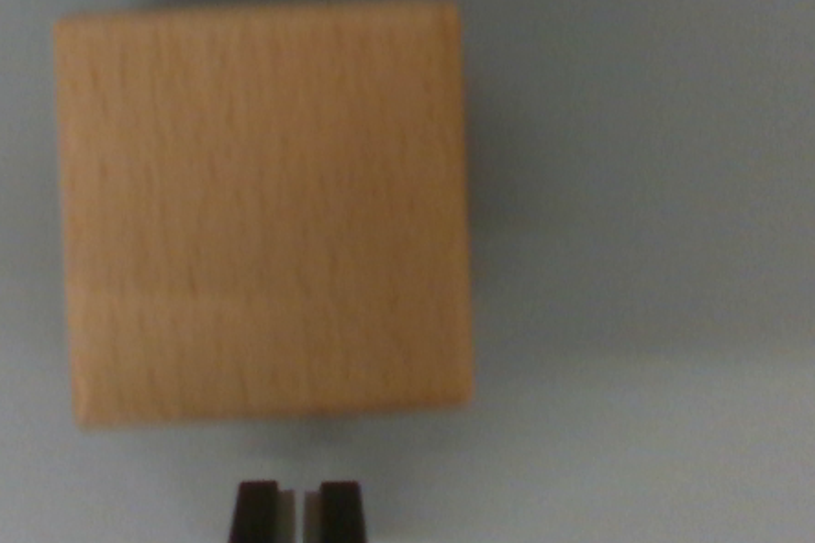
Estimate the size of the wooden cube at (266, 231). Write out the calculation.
Physical span ~ 4.4 cm
Endpoints: (255, 7), (275, 412)
Apparent span = sqrt((275 - 255)**2 + (412 - 7)**2) = 405 px
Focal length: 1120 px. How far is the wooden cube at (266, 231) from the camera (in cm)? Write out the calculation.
Depth = focal length * physical span / apparent span = 1120 * 4.4 / 405 = 12.2 cm
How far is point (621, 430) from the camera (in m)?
0.169
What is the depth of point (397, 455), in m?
0.167
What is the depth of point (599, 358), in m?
0.168
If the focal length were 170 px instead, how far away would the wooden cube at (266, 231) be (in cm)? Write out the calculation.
Depth = focal length * physical span / apparent span = 170 * 4.4 / 405 = 1.8 cm
